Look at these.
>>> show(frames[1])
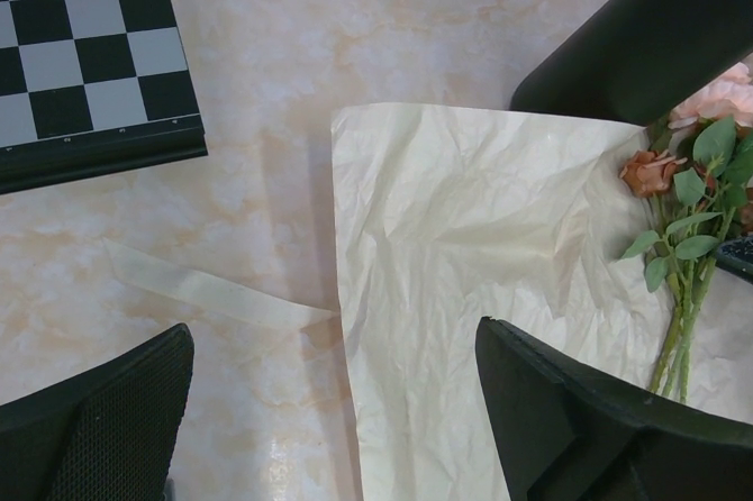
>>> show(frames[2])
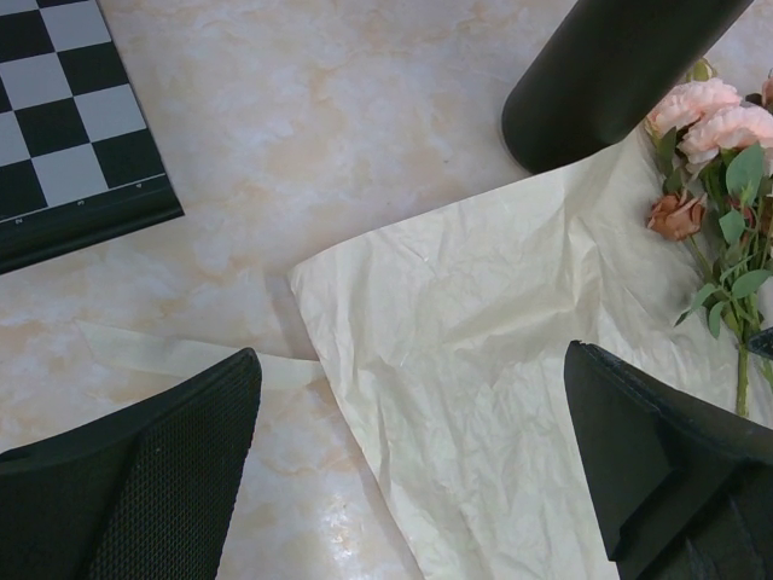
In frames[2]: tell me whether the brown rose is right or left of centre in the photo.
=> Right
